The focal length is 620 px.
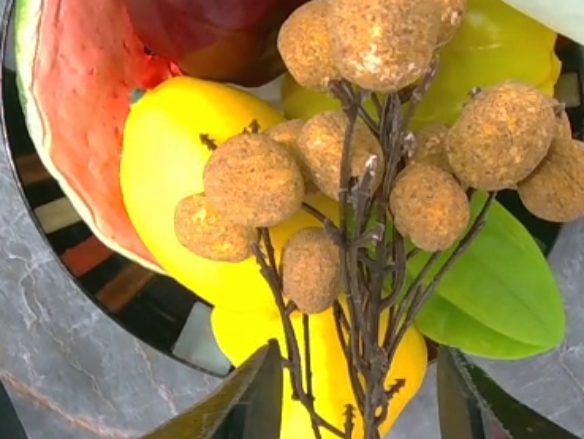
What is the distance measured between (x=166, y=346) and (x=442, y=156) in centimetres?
17.1

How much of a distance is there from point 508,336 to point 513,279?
2.2 cm

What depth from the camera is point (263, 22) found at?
180mm

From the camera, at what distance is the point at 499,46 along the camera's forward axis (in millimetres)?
186

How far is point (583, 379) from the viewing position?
291 mm

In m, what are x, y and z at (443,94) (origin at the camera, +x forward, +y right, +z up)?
(0.193, 0.047, 0.039)

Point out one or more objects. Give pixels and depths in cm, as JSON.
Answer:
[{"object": "grapes", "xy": [386, 135], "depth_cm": 14.9}]

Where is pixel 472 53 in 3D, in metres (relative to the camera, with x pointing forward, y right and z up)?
(0.187, 0.055, 0.050)

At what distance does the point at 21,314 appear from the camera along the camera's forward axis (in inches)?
12.59

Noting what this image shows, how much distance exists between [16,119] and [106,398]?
0.154m

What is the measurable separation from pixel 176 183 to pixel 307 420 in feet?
0.312

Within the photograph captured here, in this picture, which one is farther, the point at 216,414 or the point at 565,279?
the point at 565,279

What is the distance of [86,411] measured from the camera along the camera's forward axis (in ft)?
1.105

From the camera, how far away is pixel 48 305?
1.036ft

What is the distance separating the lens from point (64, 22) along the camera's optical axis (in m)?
0.212

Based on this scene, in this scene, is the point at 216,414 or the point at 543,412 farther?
the point at 543,412

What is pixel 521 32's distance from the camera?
0.604 feet

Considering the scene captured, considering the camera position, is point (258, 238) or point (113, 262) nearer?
point (258, 238)
